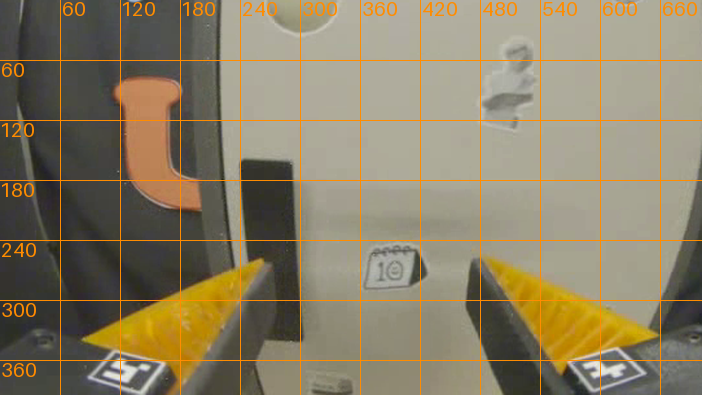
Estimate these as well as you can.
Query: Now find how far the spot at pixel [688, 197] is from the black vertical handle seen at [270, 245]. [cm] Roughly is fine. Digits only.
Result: 34
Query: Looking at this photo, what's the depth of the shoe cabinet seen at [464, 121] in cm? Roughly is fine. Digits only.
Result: 26
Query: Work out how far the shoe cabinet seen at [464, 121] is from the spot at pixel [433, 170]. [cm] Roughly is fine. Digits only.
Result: 4
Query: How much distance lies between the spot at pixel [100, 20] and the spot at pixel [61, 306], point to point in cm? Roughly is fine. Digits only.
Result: 97
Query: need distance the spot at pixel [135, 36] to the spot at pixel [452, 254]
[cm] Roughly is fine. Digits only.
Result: 87
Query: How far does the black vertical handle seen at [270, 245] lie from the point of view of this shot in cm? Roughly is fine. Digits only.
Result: 29
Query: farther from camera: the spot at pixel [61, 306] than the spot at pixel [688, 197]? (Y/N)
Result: Y
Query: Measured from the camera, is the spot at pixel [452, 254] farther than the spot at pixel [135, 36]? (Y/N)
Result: N
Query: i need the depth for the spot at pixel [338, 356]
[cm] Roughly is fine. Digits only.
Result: 34
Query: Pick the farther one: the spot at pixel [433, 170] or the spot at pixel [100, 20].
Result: spot at pixel [100, 20]
